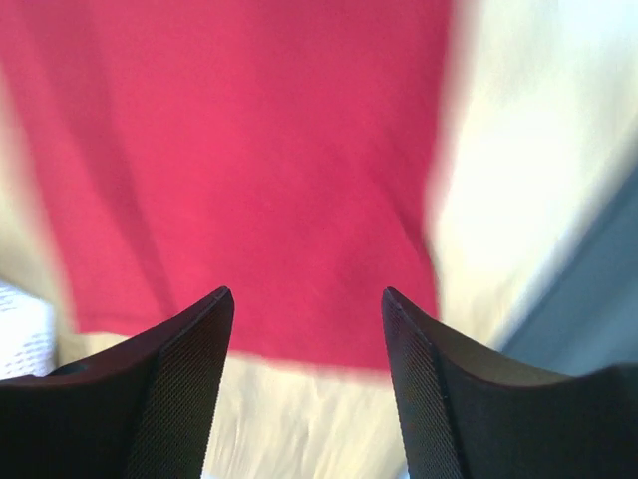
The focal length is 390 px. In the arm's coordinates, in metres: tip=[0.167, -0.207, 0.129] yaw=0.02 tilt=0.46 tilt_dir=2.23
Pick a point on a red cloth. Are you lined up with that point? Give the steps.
Red cloth: at (237, 144)
Going straight down, the gripper lands at: (367, 181)
Gap right in the picture ~ -0.094 m
Gap up in the picture ~ 0.018 m
Picture right, in the arm's axes = (cos(yaw), sin(yaw)) = (cos(0.02), sin(0.02)) = (1.000, 0.020)
Picture up, in the arm's axes = (-sin(yaw), cos(yaw)) = (-0.020, 1.000)
Move = gap right * picture right + gap up * picture up = -0.094 * (1.000, 0.020) + 0.018 * (-0.020, 1.000) = (-0.094, 0.016) m
Goal = tip + move = (0.167, -0.207) + (-0.094, 0.016) = (0.073, -0.191) m
Distance to move = sqrt((-0.094)**2 + 0.016**2) = 0.095 m
Lined up (within 0.02 m)? 0.095 >= 0.02, so no
